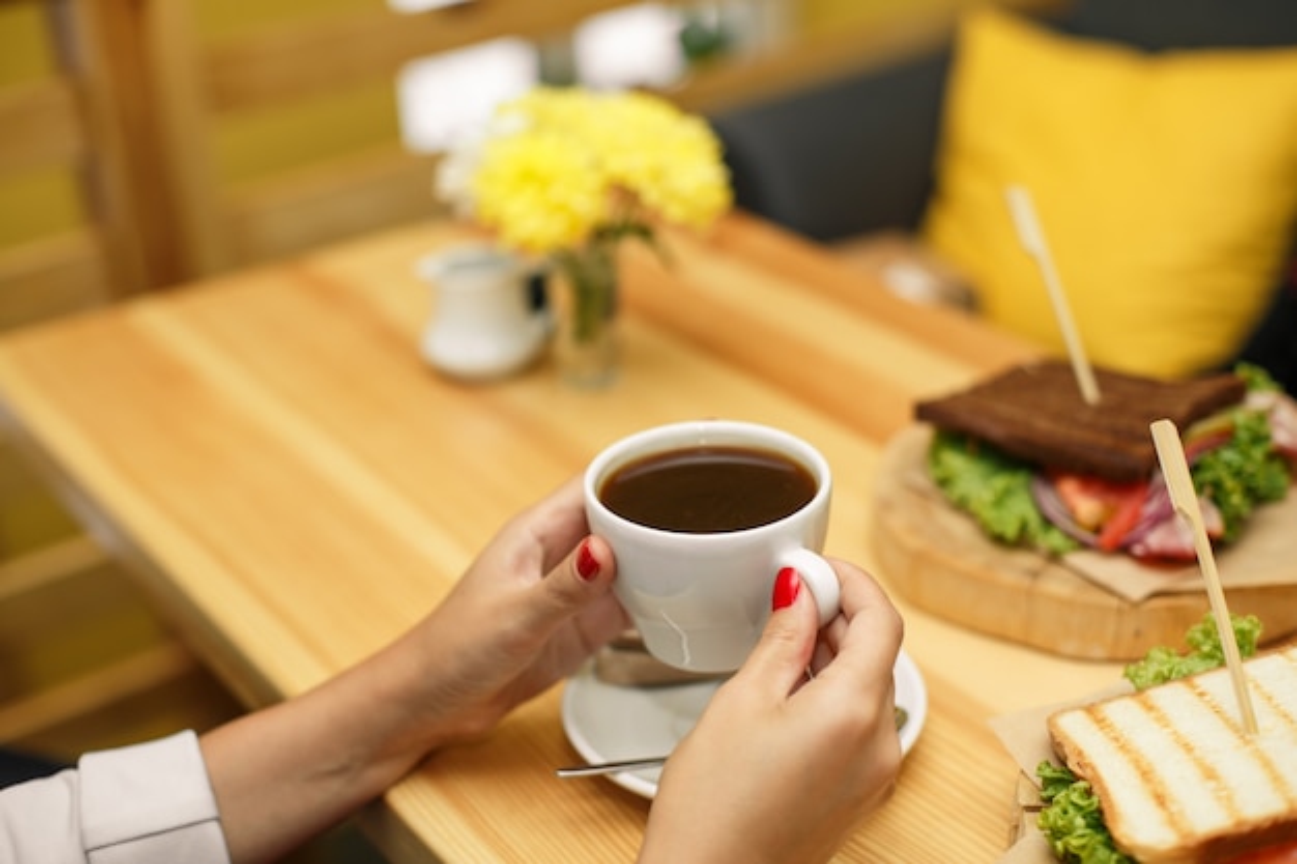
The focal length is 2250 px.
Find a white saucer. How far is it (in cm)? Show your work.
Location: (676, 717)
Endpoints: (564, 730), (925, 697)
Size in the image = √((925 - 564)² + (730 - 697)²) = 363 px
Real size ≈ 15.0 cm
Depth = focal length · real size / size in the image = 2250 · 15.0 / 363 = 93.0 cm
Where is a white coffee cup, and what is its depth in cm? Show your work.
Location: (711, 566)
Endpoints: (693, 670), (732, 421)
Size in the image = √((732 - 693)² + (670 - 421)²) = 252 px
Real size ≈ 9.5 cm
Depth = focal length · real size / size in the image = 2250 · 9.5 / 252 = 84.8 cm
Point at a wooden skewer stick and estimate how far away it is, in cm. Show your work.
Location: (1204, 554)
Endpoints: (1163, 421), (1254, 732)
Size in the image = √((1254 - 1163)² + (732 - 421)²) = 324 px
Real size ≈ 12.0 cm
Depth = focal length · real size / size in the image = 2250 · 12.0 / 324 = 83.3 cm
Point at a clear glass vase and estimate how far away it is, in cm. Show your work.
Location: (587, 313)
Endpoints: (587, 386), (591, 241)
Size in the image = √((591 - 587)² + (386 - 241)²) = 145 px
Real size ≈ 7.8 cm
Depth = focal length · real size / size in the image = 2250 · 7.8 / 145 = 121.0 cm
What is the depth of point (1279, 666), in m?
0.867
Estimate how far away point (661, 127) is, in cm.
117.4
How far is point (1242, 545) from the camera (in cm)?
98.3
